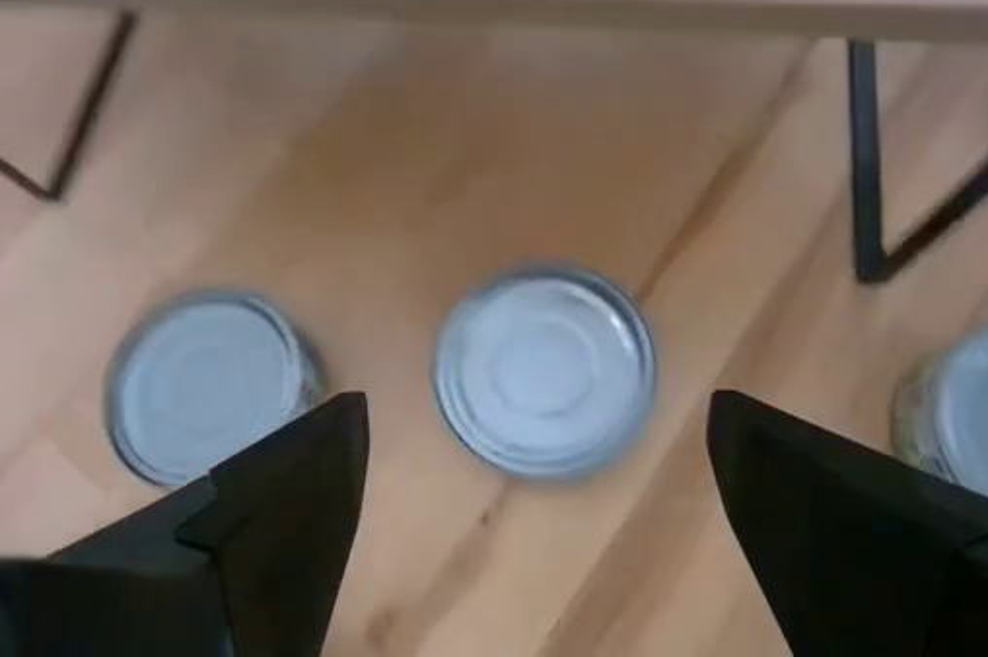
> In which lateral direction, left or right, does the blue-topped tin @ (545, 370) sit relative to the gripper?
Right
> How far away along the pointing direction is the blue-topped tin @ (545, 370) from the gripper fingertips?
13.2 cm
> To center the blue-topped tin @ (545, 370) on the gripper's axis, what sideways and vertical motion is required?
Right by 1.9 cm and down by 5.2 cm
